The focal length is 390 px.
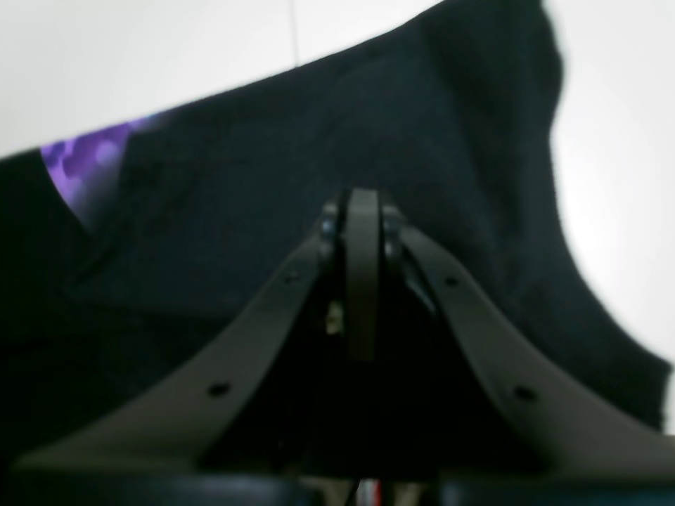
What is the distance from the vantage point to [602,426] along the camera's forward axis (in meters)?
0.049

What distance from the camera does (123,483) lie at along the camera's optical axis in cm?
4.1

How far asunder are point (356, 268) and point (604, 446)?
6.2cm

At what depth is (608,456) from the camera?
0.146 feet

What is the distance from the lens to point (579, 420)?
0.164 feet

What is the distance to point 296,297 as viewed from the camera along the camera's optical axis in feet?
0.265

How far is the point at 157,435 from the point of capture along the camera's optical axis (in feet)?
0.168

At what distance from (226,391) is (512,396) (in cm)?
4.3

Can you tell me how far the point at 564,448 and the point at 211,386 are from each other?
5.0cm

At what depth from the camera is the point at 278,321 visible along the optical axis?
0.074m

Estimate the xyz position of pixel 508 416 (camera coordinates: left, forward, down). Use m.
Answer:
(-0.024, 0.052, 0.023)

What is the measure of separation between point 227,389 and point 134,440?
1.4 centimetres

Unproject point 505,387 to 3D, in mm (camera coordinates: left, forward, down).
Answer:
(-26, 57, 20)

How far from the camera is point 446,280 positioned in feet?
0.272

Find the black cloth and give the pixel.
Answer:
(313, 128)
